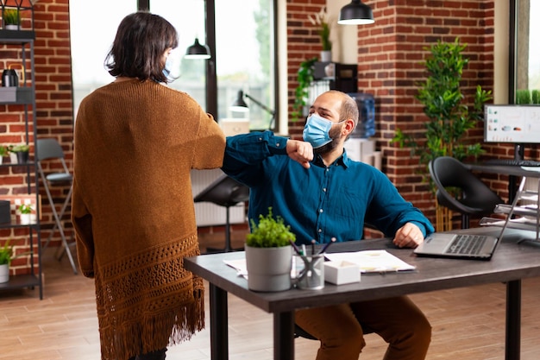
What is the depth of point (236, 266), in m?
2.217
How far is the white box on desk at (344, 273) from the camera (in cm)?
200.0
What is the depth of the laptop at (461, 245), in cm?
245.7
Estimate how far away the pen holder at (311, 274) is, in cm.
194.3
